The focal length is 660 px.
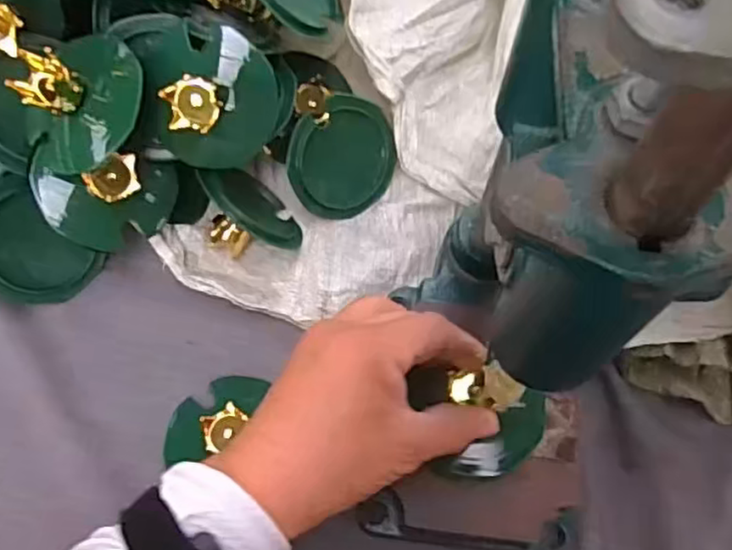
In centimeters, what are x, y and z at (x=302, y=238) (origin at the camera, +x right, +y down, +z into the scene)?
(-4.1, -2.2, 43.4)

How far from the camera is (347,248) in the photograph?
430 millimetres

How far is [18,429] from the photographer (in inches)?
14.65

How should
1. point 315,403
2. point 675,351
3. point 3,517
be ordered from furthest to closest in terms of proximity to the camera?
point 675,351 → point 3,517 → point 315,403

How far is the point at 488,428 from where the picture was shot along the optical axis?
0.318 meters

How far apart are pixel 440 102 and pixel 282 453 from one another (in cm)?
28.7

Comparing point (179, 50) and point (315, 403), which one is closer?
point (315, 403)

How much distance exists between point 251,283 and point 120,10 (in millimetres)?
169

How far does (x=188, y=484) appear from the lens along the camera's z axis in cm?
26.8

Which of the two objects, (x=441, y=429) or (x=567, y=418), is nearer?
(x=441, y=429)

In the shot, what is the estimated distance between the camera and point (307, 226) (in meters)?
0.439

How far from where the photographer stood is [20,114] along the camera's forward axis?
37.7 centimetres

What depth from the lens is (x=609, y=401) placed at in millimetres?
399

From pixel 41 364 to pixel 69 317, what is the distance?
32mm

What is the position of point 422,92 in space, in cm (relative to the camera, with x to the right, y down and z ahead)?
(3.9, -12.3, 45.9)

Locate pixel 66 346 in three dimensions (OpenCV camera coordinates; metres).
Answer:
(-0.178, 0.044, 0.397)

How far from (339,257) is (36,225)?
178 mm

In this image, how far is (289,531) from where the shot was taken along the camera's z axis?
26.4cm

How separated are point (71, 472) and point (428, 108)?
1.043 feet

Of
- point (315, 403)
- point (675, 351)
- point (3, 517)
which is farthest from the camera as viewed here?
point (675, 351)

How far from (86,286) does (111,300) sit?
0.72 inches

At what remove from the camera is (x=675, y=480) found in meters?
0.369
